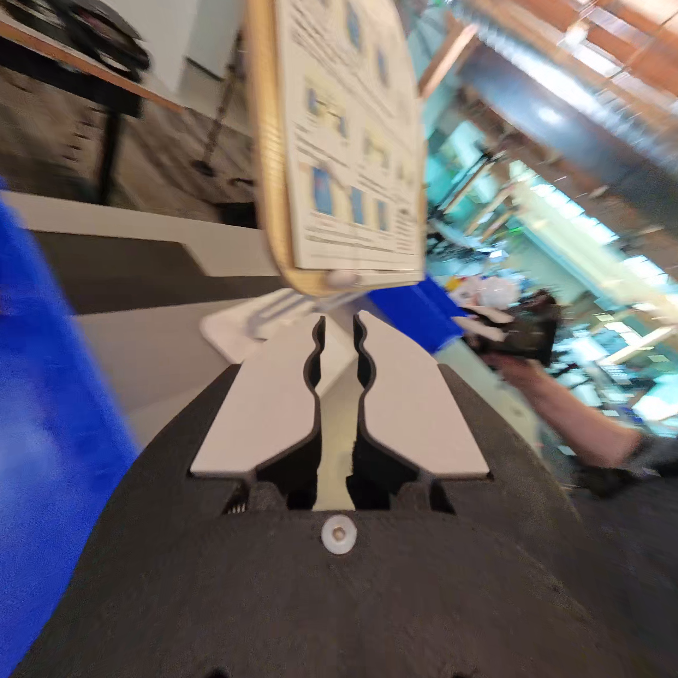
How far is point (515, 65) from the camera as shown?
134.82 inches

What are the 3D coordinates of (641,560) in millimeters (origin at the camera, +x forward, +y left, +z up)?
(263, -280, -204)

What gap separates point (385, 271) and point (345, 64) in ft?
0.603

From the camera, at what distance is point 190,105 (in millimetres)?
3970

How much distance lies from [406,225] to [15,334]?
41.0 cm

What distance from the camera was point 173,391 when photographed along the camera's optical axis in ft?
0.899

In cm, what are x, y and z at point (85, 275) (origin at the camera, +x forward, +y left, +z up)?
(29.9, 26.7, 6.6)

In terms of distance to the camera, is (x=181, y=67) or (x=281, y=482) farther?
(x=181, y=67)

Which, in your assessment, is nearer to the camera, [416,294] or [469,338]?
[469,338]

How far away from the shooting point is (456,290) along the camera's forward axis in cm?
212.9

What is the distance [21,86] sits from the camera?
2055mm

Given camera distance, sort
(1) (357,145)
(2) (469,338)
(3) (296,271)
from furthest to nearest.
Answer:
(2) (469,338) → (1) (357,145) → (3) (296,271)

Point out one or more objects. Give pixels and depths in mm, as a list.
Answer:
- blue box wall (44, 367): 185 mm
- printed sheet (348, 147): 253 mm

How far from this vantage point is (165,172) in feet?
8.090

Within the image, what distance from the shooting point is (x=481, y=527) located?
5.3 centimetres

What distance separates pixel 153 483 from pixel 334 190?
24.0cm

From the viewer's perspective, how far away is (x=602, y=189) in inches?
187.12

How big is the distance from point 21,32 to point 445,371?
155.0 cm
